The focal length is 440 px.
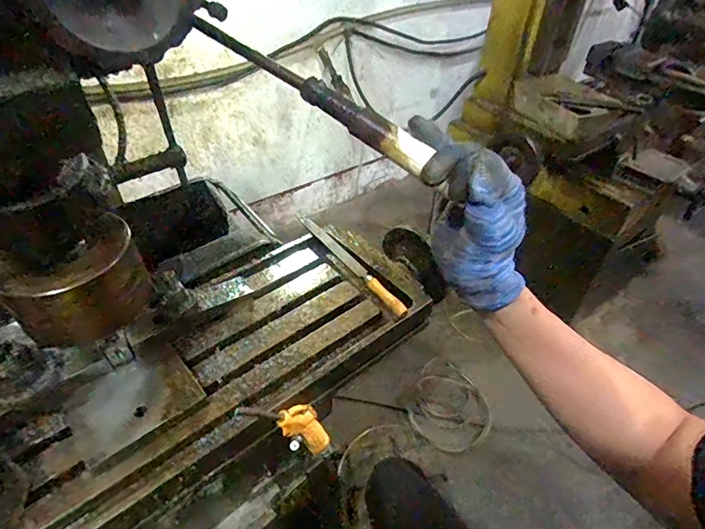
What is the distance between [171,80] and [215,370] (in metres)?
1.301

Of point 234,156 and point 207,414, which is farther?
point 234,156

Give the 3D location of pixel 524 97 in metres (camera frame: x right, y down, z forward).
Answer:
(0.468, -0.453, 1.194)

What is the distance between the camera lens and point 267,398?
0.528 m

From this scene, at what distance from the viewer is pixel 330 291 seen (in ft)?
2.125

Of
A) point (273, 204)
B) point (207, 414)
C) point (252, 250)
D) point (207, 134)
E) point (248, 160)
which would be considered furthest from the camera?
point (273, 204)

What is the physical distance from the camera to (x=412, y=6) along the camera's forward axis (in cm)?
190.7

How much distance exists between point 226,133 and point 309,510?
1.462 metres

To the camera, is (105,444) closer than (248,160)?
Yes

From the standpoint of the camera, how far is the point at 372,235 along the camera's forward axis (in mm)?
2307

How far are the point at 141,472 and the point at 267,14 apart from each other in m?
1.679

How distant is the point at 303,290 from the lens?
2.129 feet

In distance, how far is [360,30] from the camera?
189.0 centimetres

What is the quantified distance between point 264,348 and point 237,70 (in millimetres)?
1336

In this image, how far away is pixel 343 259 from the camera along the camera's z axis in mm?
708

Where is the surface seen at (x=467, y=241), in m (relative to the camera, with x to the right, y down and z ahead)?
(0.083, -0.017, 0.319)

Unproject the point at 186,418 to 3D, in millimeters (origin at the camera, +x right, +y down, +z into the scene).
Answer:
(-185, 171, 490)

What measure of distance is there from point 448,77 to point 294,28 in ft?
3.150

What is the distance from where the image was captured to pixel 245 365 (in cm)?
55.1

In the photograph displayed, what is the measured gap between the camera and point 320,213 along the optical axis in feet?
7.235

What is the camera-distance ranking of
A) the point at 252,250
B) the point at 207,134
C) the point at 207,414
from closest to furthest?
the point at 207,414, the point at 252,250, the point at 207,134

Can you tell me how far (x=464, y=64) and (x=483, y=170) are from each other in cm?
223.4

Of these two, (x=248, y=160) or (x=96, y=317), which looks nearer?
(x=96, y=317)
